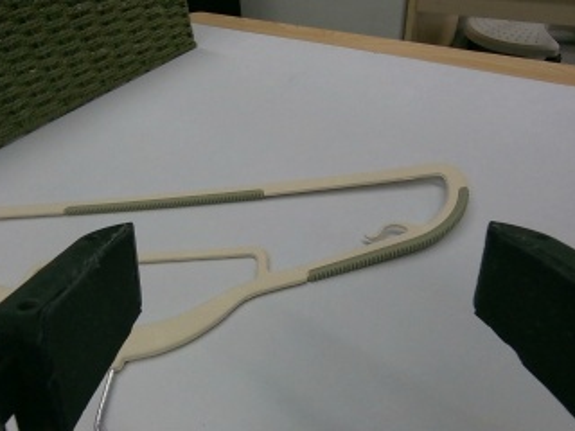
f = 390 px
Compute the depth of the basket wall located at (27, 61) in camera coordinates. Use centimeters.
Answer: 34.8 cm.
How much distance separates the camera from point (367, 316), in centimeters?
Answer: 20.0 cm.
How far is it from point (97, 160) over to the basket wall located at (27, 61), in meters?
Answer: 0.124 m.
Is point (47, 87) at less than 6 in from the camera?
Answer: No.
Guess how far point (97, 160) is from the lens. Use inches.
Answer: 12.8 in.
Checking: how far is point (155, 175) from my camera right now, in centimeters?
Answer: 30.5 cm.
